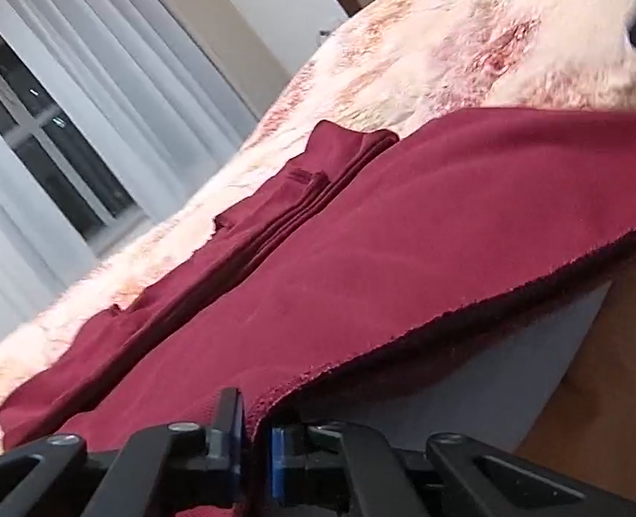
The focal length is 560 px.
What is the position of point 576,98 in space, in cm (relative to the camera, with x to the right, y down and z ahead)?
(17.1, -10.3, 32.6)

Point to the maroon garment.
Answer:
[400,258]

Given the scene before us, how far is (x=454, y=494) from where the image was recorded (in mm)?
80

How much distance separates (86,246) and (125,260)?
6.726 ft

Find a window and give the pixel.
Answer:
(26, 108)

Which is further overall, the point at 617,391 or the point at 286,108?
the point at 286,108

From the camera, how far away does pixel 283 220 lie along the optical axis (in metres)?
0.448

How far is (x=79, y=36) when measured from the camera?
269.9cm

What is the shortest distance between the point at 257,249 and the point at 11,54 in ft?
11.539

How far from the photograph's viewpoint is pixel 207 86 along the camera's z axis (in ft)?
9.981

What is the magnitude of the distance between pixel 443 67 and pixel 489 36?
0.269ft

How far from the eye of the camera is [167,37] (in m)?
2.941

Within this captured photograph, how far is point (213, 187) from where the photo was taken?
997 millimetres

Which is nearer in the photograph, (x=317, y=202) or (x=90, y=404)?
(x=90, y=404)

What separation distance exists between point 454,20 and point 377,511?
950 millimetres

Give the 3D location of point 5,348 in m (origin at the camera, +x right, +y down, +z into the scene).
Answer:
(-0.505, 0.147, 0.795)

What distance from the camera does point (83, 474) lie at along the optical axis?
0.265ft

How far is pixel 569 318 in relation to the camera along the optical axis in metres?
0.233

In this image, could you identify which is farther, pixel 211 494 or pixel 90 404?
pixel 90 404
